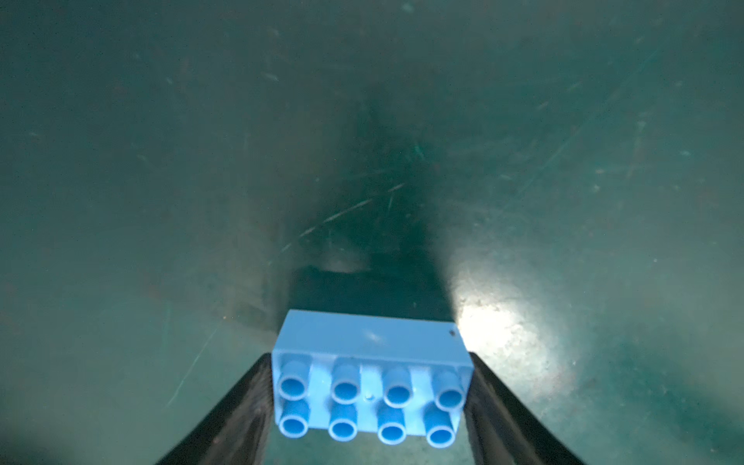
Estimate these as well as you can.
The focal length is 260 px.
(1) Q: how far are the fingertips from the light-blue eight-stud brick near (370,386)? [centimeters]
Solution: 1.7cm
